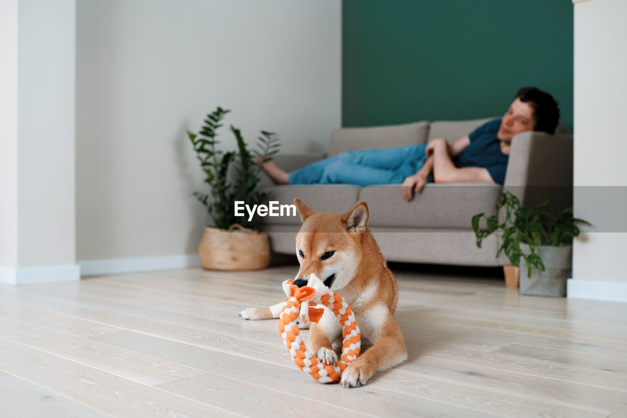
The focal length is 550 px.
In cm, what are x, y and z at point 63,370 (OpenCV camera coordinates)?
(-54, 35, 118)

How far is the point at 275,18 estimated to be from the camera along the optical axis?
3994 mm

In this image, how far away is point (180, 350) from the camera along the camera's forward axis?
1370 mm

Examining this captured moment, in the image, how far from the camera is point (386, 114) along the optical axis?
4.22 meters

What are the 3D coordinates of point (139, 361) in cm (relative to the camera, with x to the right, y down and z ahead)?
(-40, 35, 126)

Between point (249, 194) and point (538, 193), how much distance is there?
173cm

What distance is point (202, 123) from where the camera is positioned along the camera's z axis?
3480 mm

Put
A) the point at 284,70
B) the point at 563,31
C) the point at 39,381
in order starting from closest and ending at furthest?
the point at 39,381
the point at 563,31
the point at 284,70

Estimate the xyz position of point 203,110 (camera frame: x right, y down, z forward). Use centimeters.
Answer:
(-70, -63, 350)

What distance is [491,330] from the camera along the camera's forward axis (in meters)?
1.63

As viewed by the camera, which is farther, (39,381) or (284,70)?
(284,70)

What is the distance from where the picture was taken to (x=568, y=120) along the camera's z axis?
3.28 metres

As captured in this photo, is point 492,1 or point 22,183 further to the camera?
point 492,1

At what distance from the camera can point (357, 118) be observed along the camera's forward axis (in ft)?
14.5

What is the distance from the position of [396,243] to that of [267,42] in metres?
1.90

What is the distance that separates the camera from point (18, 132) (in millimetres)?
2574

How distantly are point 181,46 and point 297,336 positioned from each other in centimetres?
279

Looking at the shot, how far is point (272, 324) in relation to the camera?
5.62ft

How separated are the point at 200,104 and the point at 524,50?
2115mm

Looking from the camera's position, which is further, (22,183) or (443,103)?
(443,103)

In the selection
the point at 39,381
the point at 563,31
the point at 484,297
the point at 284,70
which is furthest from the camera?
the point at 284,70

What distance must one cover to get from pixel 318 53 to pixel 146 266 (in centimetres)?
220

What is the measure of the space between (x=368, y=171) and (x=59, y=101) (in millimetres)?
1682
